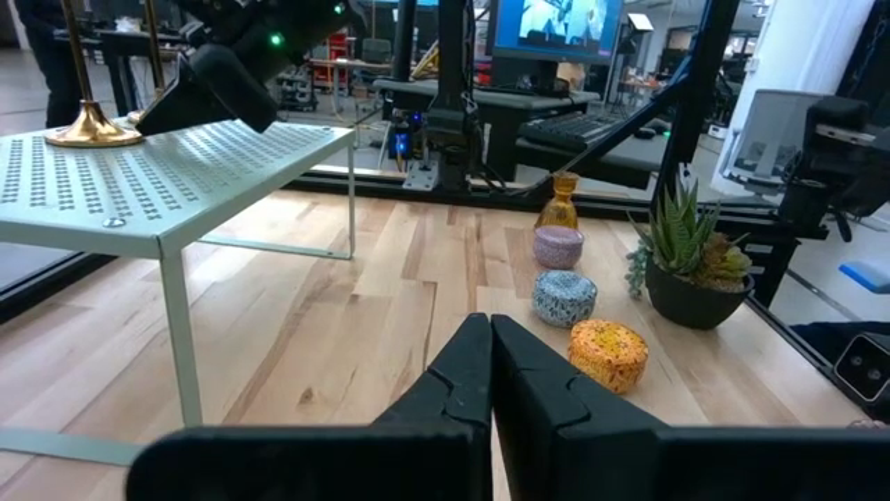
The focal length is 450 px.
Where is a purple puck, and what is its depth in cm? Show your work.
Pixel: (558, 238)
Edge pixels: (534, 244), (582, 251)
Size in pixels = √((582 - 534)² + (251 - 244)²) = 49 px
Actual size ≈ 6.1 cm
Depth = focal length · actual size / size in pixels = 450 · 6.1 / 49 = 56.0 cm
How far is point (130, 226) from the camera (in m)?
0.225
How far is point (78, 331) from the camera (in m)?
0.398
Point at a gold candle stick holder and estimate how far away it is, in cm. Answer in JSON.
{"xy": [91, 132], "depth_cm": 37.5}
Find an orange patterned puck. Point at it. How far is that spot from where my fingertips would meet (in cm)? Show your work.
Where the fingertips would meet: at (490, 332), depth ≈ 11.0 cm
Orange patterned puck: at (607, 348), depth ≈ 36.2 cm
Forward = object depth - fingertip depth = 36.2 - 11.0 = 25.2 cm
Right of the fingertips ≈ 11.7 cm
Down from the fingertips ≈ 5.7 cm
Distance = √(forward² + right² + down²) = √(25.2² + 11.7² + 5.7²) = 28.4 cm
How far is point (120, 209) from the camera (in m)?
0.242
